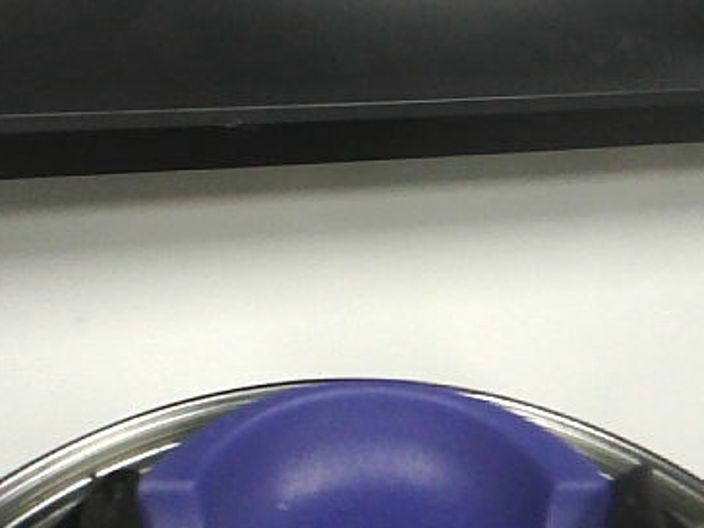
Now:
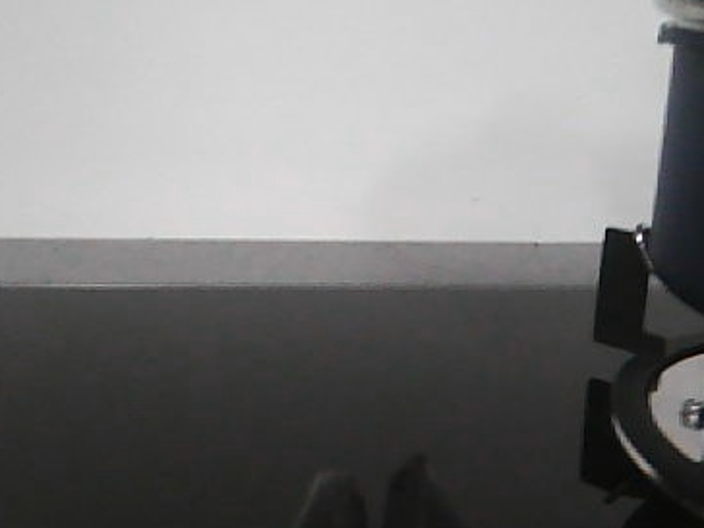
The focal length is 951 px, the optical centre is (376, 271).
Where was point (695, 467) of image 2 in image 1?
out of view
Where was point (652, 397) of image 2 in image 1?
out of view
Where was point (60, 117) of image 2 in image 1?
out of view
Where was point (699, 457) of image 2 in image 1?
out of view
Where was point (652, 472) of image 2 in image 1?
out of view
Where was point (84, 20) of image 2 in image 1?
out of view
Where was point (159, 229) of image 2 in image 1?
out of view
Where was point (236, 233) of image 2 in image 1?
out of view
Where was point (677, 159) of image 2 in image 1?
out of view
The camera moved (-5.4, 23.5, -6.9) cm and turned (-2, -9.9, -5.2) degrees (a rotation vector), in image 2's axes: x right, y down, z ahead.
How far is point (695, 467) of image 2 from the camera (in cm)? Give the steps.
In image 1: out of view, so can't triangulate
Depth ≈ 30.9 cm
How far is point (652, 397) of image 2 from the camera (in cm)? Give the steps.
In image 1: out of view, so can't triangulate
Depth ≈ 35.4 cm
